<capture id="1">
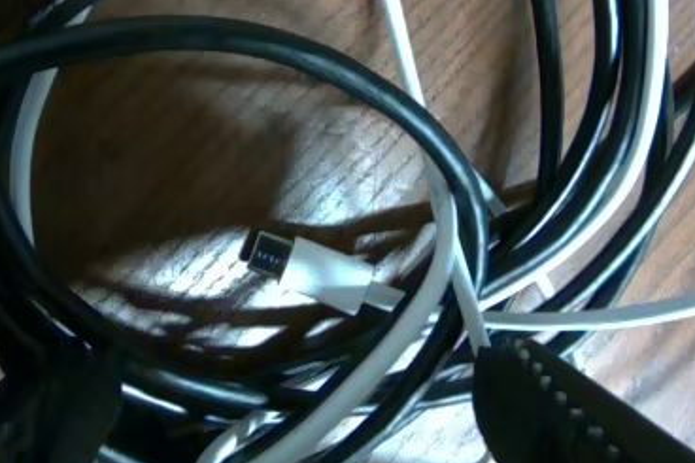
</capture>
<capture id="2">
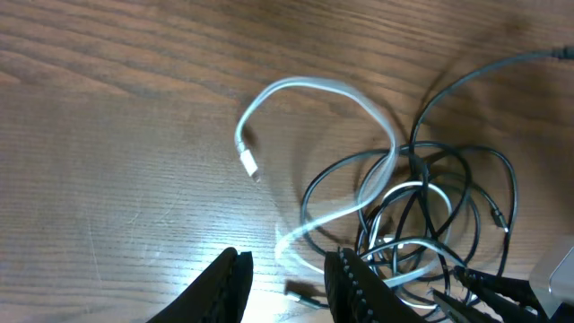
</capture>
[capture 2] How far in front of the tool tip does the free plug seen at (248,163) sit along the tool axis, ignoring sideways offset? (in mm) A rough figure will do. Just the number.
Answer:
160
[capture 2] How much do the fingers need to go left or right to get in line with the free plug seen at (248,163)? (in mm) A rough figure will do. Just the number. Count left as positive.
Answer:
+35
